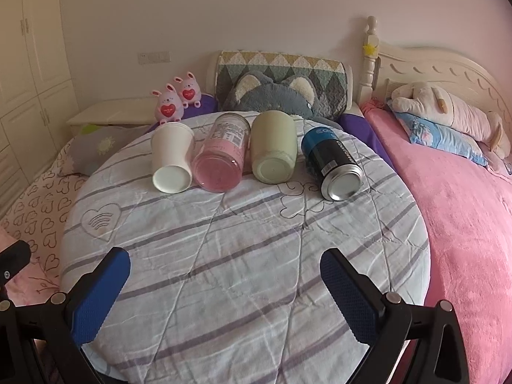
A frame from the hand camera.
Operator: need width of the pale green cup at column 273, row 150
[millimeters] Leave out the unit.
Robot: 69
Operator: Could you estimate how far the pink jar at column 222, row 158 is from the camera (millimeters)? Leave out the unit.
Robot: 289
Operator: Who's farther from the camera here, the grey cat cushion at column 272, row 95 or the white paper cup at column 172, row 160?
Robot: grey cat cushion
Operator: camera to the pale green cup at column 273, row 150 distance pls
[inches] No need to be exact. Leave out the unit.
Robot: 12
